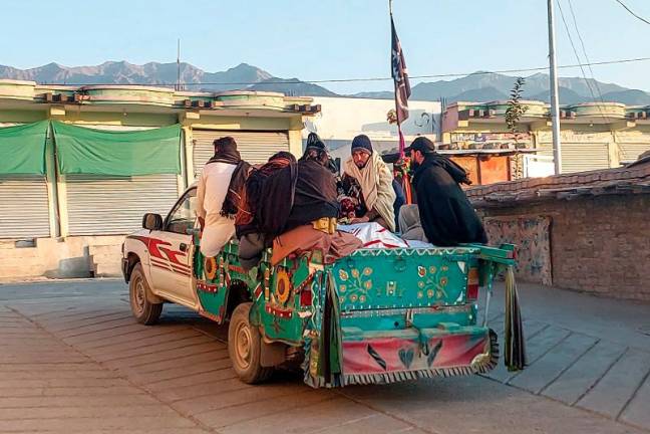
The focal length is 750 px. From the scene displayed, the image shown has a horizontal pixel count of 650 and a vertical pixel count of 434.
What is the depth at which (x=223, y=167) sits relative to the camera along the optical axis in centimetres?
705

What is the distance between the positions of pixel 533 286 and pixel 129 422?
8.52 m

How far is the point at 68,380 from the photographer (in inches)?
259

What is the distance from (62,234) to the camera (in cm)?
1866

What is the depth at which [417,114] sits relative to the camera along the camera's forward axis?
2497 cm

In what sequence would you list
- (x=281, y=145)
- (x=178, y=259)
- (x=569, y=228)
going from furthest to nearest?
(x=281, y=145)
(x=569, y=228)
(x=178, y=259)

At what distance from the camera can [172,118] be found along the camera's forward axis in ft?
65.8

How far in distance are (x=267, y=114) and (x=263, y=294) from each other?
14856 millimetres

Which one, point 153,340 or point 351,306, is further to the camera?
point 153,340

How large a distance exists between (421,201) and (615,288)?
230 inches

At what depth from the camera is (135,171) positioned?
18969 millimetres

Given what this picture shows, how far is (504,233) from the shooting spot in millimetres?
13414

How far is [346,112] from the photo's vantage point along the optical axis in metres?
25.1

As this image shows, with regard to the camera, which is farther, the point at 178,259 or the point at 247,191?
the point at 178,259

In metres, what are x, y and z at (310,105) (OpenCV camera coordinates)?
(-0.40, -3.06, 20.70)

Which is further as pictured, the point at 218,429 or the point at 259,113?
the point at 259,113

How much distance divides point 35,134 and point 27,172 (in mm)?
935

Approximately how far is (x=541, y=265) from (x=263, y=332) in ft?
25.1

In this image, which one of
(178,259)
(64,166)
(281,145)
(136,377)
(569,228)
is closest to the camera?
(136,377)

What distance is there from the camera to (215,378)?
261 inches

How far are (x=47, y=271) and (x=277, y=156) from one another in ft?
44.3

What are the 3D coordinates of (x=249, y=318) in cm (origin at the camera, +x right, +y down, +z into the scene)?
(-63, 85, 623)

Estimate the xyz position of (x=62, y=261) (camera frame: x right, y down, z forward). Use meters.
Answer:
(-6.39, 1.09, 18.25)
